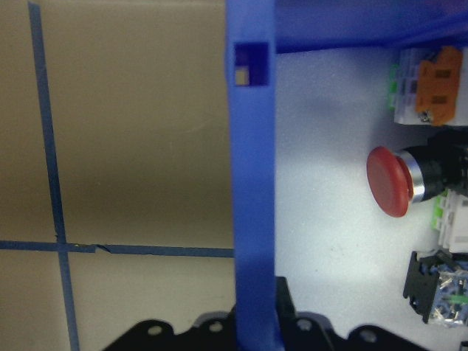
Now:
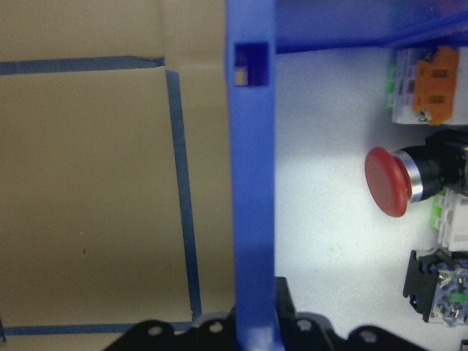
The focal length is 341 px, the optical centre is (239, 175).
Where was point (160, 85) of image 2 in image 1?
[24, 16]
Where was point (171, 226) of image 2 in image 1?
[36, 149]
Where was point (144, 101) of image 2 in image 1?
[10, 30]
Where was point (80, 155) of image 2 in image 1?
out of view
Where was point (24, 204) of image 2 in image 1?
out of view
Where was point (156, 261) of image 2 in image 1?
[23, 182]
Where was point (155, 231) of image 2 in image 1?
[22, 154]
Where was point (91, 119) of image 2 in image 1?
out of view
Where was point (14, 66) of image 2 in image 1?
out of view
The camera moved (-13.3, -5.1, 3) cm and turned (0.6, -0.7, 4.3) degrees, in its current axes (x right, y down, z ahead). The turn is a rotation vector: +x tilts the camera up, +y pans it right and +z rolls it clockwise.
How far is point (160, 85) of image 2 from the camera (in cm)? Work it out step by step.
In image 1: (24, 16)
Lens distortion: small
With the camera's turn undone = (24, 16) rotated by (-0.6, 0.7, -4.3) degrees = (20, 38)
Parallax in x = 20 - 160 = -140 px
Pixels from centre = 20 - 239 = -219 px
Depth = (focal length * move right - pixels from centre * move ahead) / parallax = (341 * (-13.3) - (-219) * 3) / (-140) = (-4535.3 - (-657)) / (-140) = -3878.3 / (-140) = 27.7 cm
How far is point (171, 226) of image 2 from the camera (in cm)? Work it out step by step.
In image 1: (36, 149)
Lens distortion: small
With the camera's turn undone = (36, 149) rotated by (-0.6, 0.7, -4.3) degrees = (40, 168)
Parallax in x = 40 - 171 = -131 px
Pixels from centre = 40 - 239 = -199 px
Depth = (focal length * move right - pixels from centre * move ahead) / parallax = (341 * (-13.3) - (-199) * 3) / (-131) = (-4535.3 - (-597)) / (-131) = -3938.3 / (-131) = 30.1 cm
